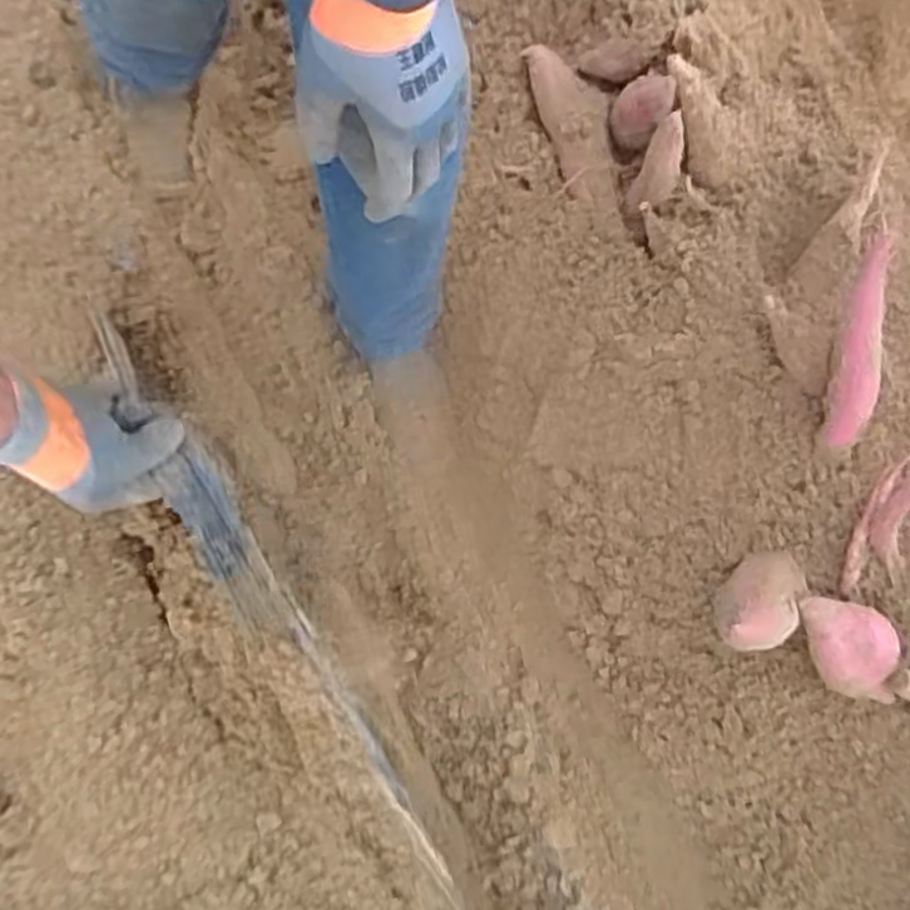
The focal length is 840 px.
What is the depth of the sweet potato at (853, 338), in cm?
84.7
